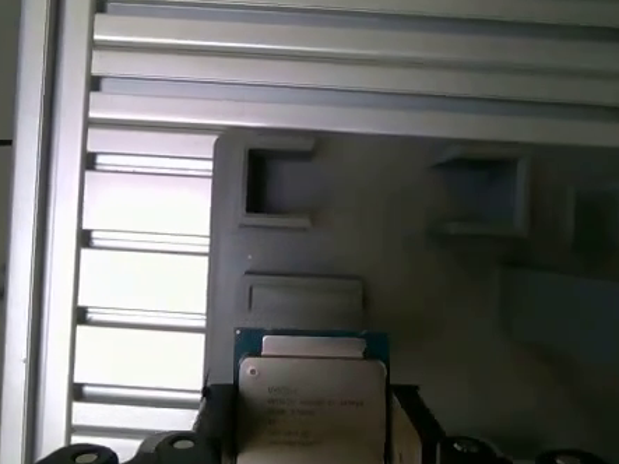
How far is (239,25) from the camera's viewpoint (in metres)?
0.28

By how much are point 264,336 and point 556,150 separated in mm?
197

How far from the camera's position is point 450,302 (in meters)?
0.28

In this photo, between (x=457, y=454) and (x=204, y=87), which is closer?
(x=457, y=454)

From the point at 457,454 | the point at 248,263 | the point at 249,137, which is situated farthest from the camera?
the point at 248,263

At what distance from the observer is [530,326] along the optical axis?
0.24 metres

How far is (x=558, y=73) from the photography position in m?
0.29

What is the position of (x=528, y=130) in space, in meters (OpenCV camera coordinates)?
(0.110, -0.051, 0.287)

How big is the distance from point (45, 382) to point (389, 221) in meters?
0.19

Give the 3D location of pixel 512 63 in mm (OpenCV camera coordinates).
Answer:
(103, -86, 288)

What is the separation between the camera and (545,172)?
28.4 cm

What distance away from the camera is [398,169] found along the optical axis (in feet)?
0.92

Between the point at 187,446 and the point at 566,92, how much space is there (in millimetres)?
262

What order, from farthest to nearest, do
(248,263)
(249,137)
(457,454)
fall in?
(248,263), (249,137), (457,454)

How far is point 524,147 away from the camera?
28.4 cm

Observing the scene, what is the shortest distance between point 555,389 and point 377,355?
16.5 cm

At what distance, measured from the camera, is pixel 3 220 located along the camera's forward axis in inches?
42.53

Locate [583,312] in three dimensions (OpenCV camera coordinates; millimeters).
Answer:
(97, 29, 202)

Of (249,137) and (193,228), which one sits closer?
(249,137)

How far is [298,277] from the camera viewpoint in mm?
266

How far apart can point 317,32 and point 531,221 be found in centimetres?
14.3

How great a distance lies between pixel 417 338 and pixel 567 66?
0.16 metres

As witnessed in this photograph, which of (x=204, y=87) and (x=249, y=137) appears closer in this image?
(x=249, y=137)
